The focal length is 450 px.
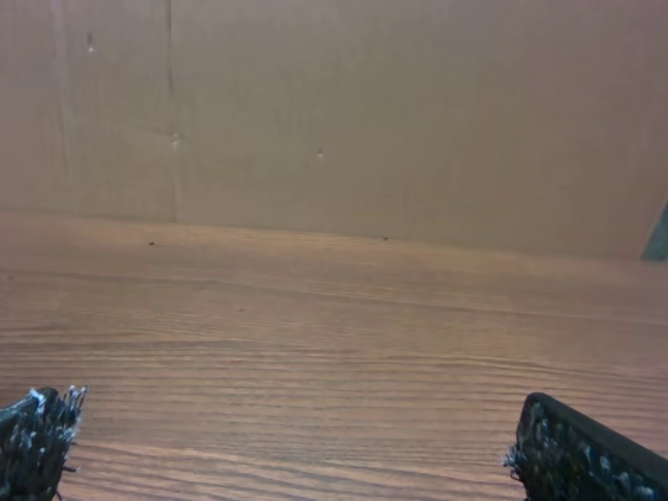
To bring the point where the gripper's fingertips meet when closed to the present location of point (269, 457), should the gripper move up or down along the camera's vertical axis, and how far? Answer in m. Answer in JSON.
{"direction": "down", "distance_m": 0.103}

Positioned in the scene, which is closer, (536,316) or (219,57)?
(536,316)

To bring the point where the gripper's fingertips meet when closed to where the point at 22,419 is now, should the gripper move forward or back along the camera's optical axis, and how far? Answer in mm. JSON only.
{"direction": "back", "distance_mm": 19}

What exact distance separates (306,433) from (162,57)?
1.530 feet

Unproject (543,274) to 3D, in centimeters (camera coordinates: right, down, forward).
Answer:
(26.4, 3.1, 59.0)

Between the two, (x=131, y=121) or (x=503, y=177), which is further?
(x=503, y=177)

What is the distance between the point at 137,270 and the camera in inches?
19.43

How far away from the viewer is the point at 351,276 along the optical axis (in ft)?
1.749

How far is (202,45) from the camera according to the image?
533 millimetres

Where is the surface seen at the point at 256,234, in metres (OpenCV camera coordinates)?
(-0.106, -0.022, 0.612)

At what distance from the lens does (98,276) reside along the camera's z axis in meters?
0.473

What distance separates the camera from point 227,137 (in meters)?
0.580

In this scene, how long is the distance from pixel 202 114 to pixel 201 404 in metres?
0.379

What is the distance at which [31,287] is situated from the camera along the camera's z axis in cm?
44.0

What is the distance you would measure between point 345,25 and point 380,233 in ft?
0.888

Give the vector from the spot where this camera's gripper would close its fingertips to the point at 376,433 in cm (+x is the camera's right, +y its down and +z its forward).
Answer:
(3.7, 9.7, 23.4)

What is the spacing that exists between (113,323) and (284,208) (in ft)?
0.943

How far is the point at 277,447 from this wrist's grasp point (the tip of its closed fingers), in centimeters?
23.6

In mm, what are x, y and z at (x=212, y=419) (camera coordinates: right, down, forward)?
(-88, 122, 319)

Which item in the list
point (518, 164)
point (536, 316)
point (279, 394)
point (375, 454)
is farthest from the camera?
point (518, 164)

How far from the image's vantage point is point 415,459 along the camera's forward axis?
31.1cm

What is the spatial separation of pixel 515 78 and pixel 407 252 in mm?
251

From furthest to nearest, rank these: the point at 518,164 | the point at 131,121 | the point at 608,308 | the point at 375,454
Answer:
1. the point at 518,164
2. the point at 131,121
3. the point at 608,308
4. the point at 375,454

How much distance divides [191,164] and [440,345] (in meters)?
0.390

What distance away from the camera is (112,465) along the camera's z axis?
0.906ft

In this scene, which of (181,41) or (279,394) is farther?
(181,41)

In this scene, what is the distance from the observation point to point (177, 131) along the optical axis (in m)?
0.574
